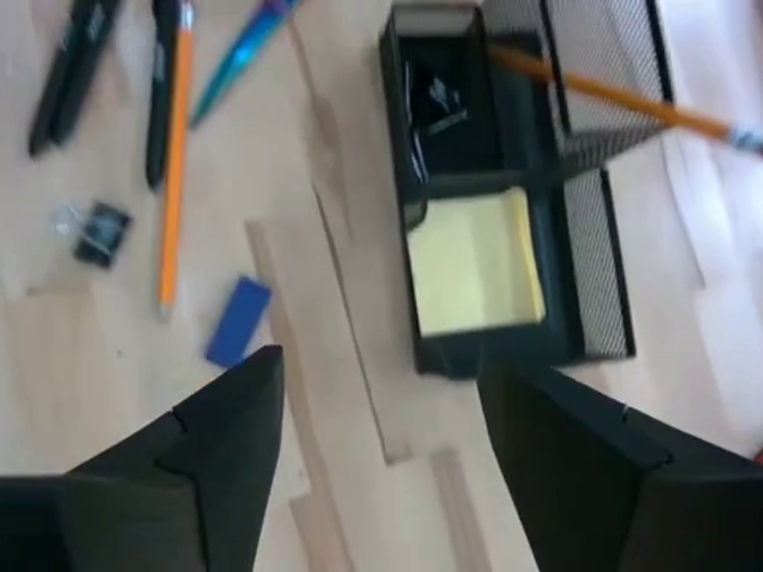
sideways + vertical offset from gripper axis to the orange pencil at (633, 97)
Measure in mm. Go 121 millimetres right and 54 millimetres up.
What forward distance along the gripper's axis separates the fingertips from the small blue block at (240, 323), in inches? 6.3 inches.
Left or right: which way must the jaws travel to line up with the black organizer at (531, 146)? Right, judging by the image.
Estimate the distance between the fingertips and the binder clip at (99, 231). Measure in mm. Looks like 222 millimetres.
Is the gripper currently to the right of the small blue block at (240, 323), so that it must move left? yep
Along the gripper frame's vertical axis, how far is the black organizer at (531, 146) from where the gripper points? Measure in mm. It's 24 millimetres up in the gripper's frame.
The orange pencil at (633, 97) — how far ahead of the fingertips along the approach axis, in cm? Close to 15.4 centimetres.
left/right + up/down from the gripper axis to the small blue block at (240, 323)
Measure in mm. It's 67 millimetres left and 62 millimetres down.
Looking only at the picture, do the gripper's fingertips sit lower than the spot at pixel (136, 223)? Yep.
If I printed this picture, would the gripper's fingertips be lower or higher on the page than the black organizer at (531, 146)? The gripper's fingertips are lower in the picture.
